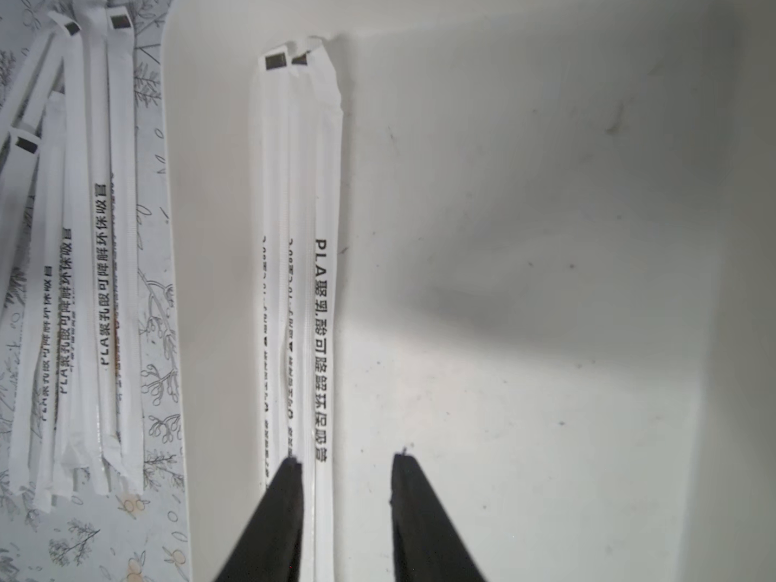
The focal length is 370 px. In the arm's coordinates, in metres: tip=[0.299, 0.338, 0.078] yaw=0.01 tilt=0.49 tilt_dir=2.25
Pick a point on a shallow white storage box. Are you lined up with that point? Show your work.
Shallow white storage box: pixel (564, 309)
Spot straight below the gripper: (394, 389)
Gap right in the picture ≈ 0.059 m
Gap up in the picture ≈ 0.035 m
Picture right, in the arm's axes = (cos(yaw), sin(yaw)) = (cos(0.01), sin(0.01)) = (1.000, 0.010)
Picture up, in the arm's axes = (-sin(yaw), cos(yaw)) = (-0.010, 1.000)
Move = gap right × picture right + gap up × picture up = 0.059 × (1.000, 0.010) + 0.035 × (-0.010, 1.000) = (0.059, 0.036) m
Target = tip + move = (0.299, 0.338) + (0.059, 0.036) = (0.358, 0.374) m
Distance to move = √(0.059² + 0.036²) = 0.069 m
Lined up (within 0.02 m)? 0.069 ≥ 0.02, so no
